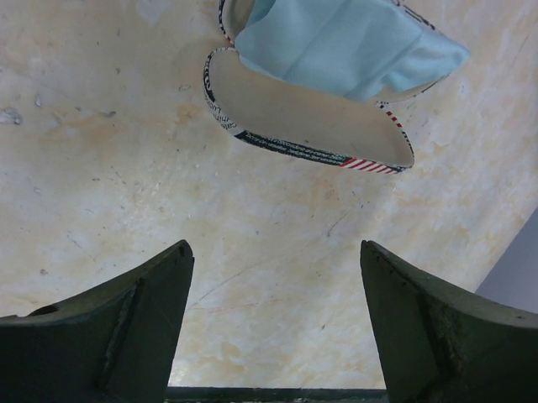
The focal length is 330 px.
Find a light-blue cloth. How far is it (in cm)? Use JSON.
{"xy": [346, 48], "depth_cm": 18.4}
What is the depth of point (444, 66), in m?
0.203
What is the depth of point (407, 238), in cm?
35.5
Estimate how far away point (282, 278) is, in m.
0.289
